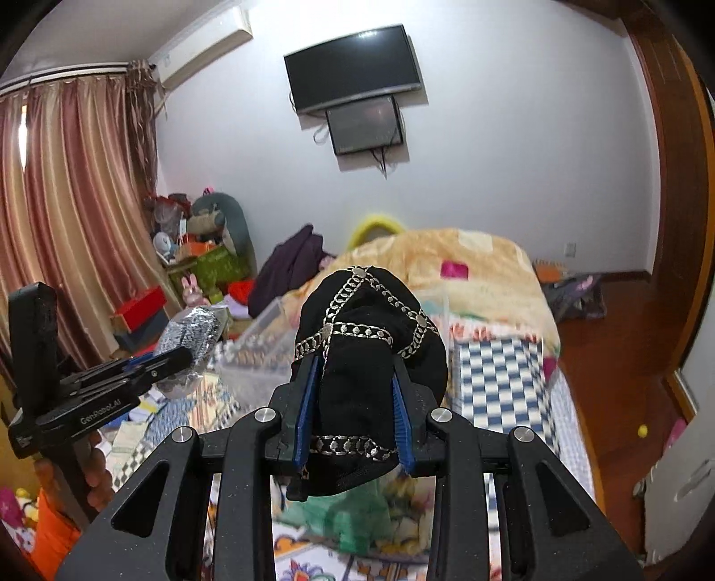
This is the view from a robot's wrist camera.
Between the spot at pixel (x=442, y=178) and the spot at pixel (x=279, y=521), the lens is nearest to the spot at pixel (x=279, y=521).
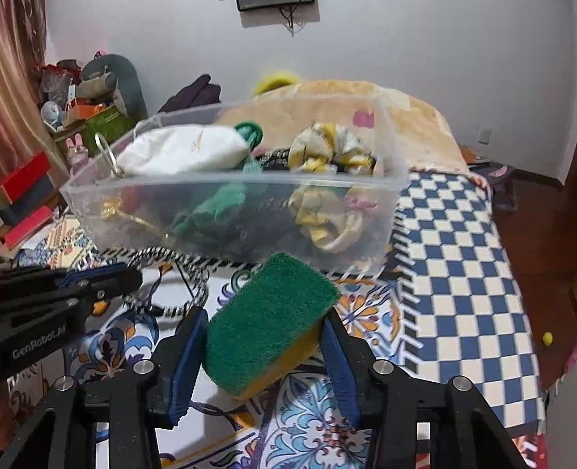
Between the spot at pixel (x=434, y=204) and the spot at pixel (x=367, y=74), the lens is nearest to the spot at pixel (x=434, y=204).
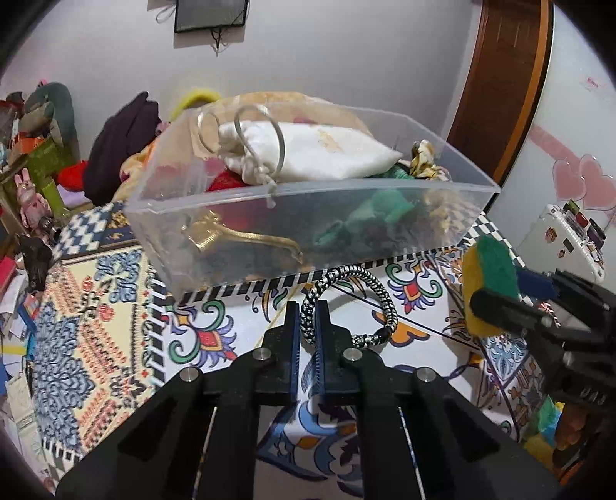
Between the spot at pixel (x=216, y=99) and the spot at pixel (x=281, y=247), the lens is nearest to the spot at pixel (x=281, y=247).
